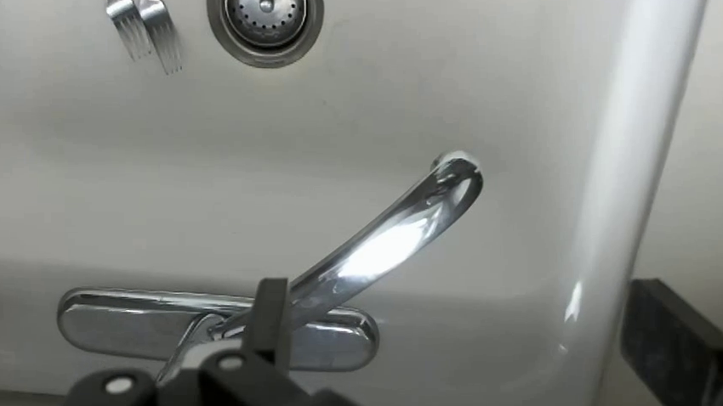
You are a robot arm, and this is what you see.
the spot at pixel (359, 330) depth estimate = 49.2 centimetres
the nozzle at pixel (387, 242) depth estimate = 30.0 centimetres
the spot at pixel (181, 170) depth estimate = 66.5 centimetres
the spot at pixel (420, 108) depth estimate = 64.6 centimetres
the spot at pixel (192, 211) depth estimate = 65.7 centimetres
